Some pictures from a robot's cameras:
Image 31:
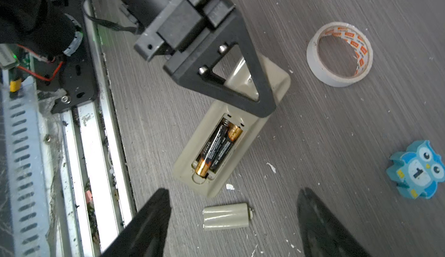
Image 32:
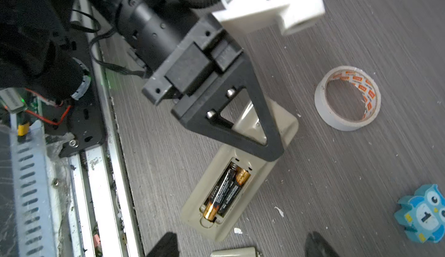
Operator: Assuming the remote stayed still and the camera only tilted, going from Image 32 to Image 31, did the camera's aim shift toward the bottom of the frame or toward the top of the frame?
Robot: Toward the bottom of the frame.
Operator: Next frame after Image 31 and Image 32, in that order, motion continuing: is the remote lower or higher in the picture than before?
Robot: Lower.
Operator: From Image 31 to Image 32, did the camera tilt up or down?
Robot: Up.
